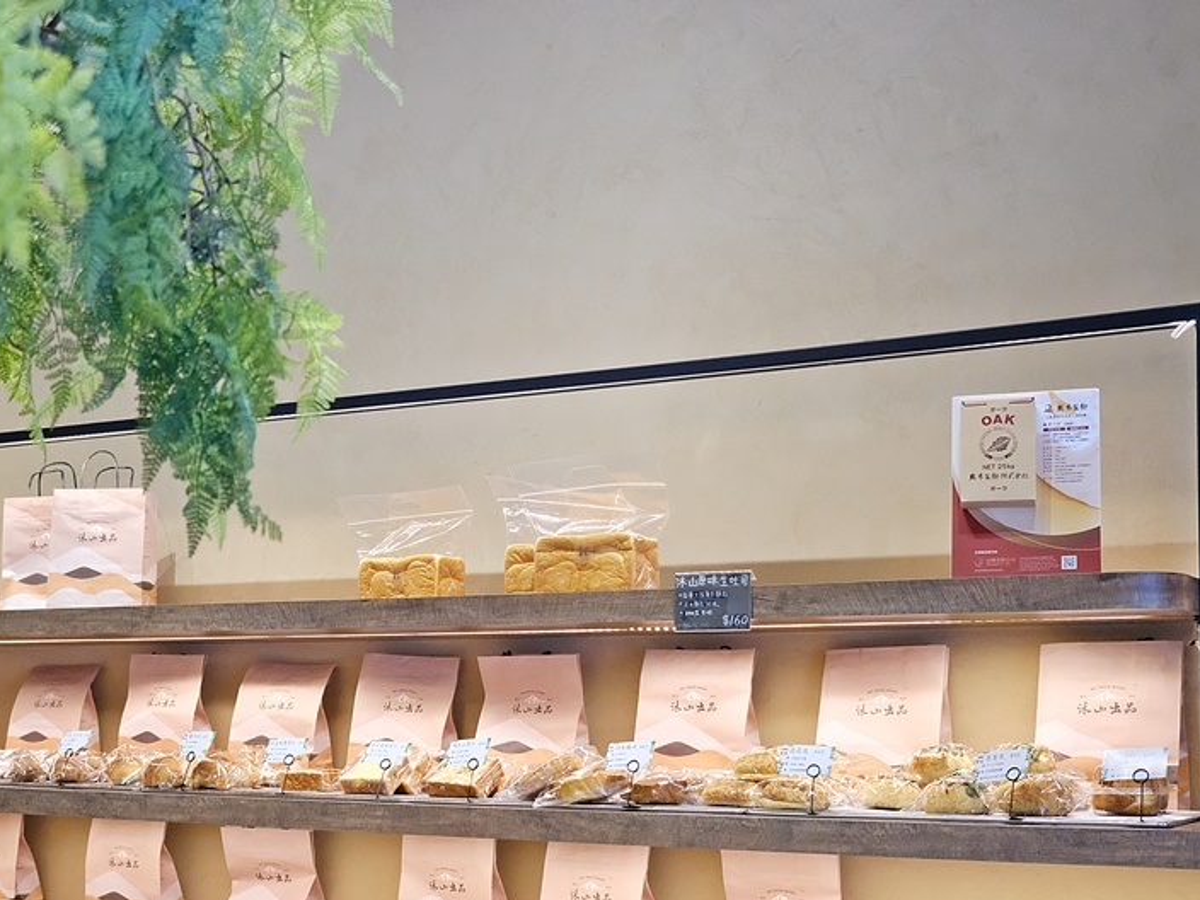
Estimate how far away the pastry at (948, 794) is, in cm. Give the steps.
Edges: (917, 802), (986, 802)
Physical span ≈ 11.1 cm
Span in the image = 986 − 917 = 69 px
Focal length ≈ 1520 px
Depth = focal length × physical span / span in the image = 1520 × 11.1 / 69 = 244.5 cm
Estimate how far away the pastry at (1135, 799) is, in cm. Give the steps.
Edges: (1092, 797), (1168, 797)
Physical span ≈ 10.5 cm
Span in the image = 1168 − 1092 = 76 px
Depth = focal length × physical span / span in the image = 1520 × 10.5 / 76 = 210.0 cm
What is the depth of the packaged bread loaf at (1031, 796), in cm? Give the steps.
Edges: (988, 798), (1087, 792)
Physical span ≈ 15.5 cm
Span in the image = √((1087 − 988)² + (798 − 792)²) = 99 px
Depth = focal length × physical span / span in the image = 1520 × 15.5 / 99 = 238.0 cm
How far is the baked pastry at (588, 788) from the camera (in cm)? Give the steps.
Edges: (542, 797), (630, 786)
Physical span ≈ 15.9 cm
Span in the image = √((630 − 542)² + (797 − 786)²) = 89 px
Depth = focal length × physical span / span in the image = 1520 × 15.9 / 89 = 271.6 cm
